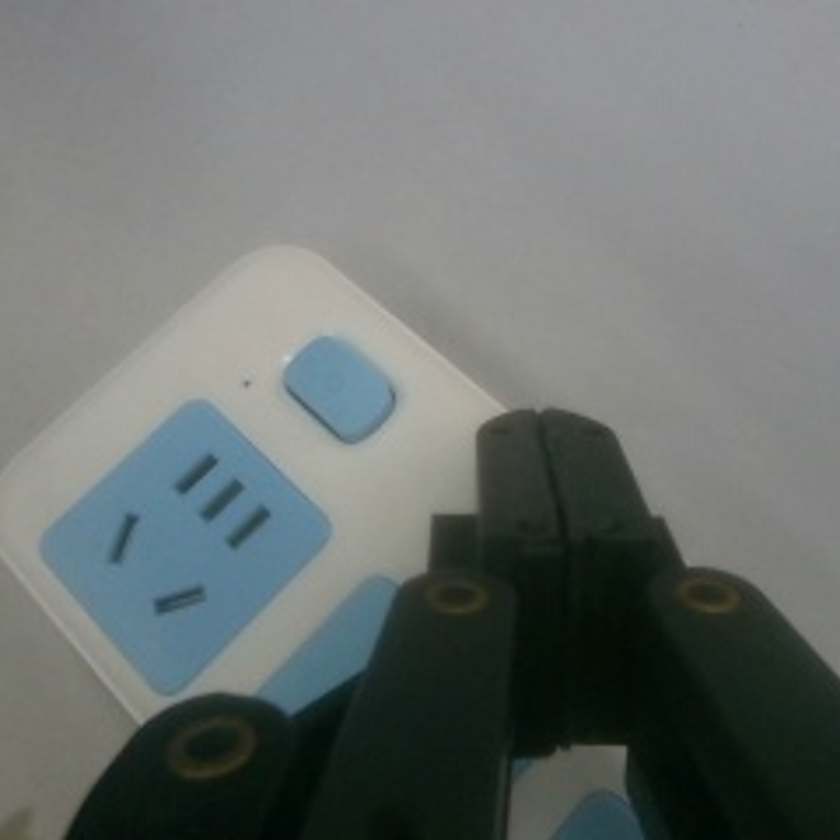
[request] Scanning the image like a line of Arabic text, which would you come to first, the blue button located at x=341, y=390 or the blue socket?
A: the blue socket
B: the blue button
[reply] B
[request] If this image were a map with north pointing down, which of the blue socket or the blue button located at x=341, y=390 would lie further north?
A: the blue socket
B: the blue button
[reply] A
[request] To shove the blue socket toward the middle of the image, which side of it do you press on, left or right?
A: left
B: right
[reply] A
